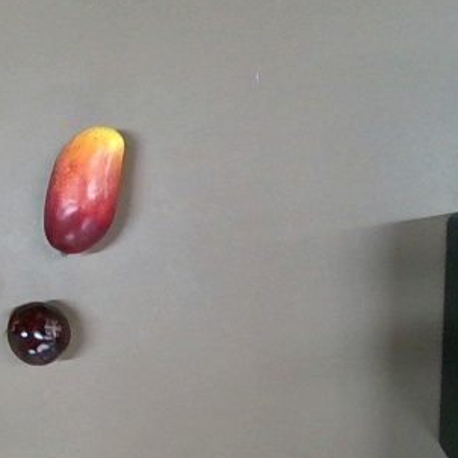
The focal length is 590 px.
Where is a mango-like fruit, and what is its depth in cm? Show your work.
Pixel: (86, 171)
Edge pixels: (71, 253), (96, 127)
Size in pixels = √((96 - 71)² + (253 - 127)²) = 128 px
Real size ≈ 11.7 cm
Distance = focal length · real size / size in pixels = 590 · 11.7 / 128 = 53.9 cm
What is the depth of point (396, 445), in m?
0.56
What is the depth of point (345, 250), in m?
0.55
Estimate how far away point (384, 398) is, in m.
0.55
